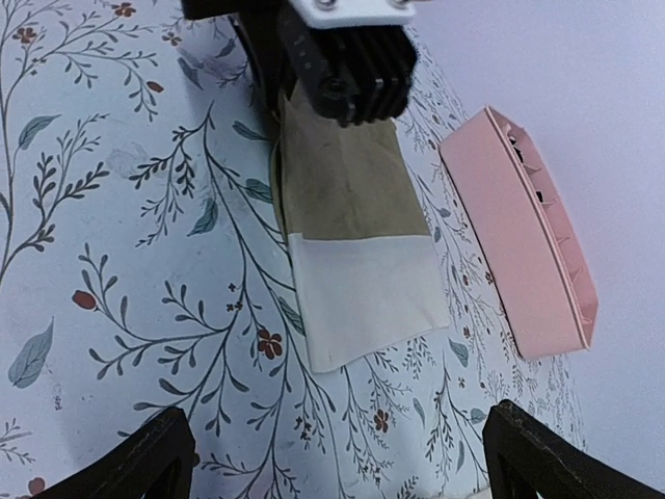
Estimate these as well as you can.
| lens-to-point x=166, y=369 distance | 133 millimetres |
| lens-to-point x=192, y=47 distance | 211 millimetres |
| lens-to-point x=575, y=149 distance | 468 millimetres |
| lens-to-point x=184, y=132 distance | 184 millimetres |
